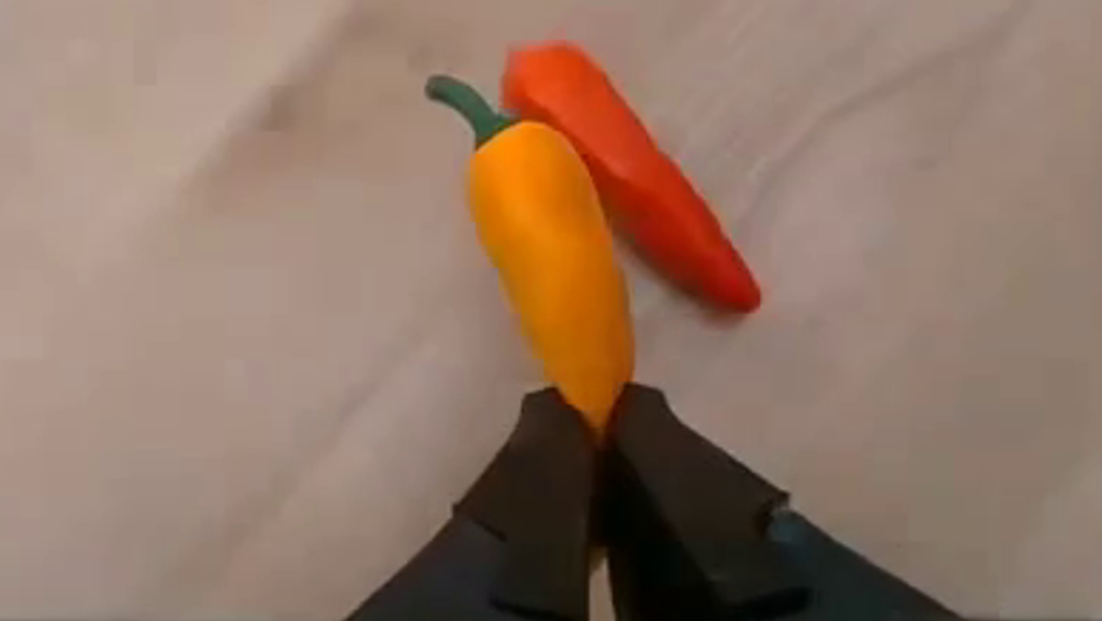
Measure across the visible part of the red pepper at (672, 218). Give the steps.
Actual size ≈ 5.1 cm
Endpoints: (519, 51), (756, 309)
Size in the image = √((756 − 519)² + (309 − 51)²) = 350 px
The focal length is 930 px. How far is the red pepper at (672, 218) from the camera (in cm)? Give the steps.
Distance = focal length × actual size ÷ size in the image = 930 × 5.1 ÷ 350 = 13.6 cm
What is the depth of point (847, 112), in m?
0.141
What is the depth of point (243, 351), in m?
0.135
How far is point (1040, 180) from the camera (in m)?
0.139
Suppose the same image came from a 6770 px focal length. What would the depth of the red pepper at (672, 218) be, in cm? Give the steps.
Distance = focal length × actual size ÷ size in the image = 6770 × 5.1 ÷ 350 = 98.6 cm
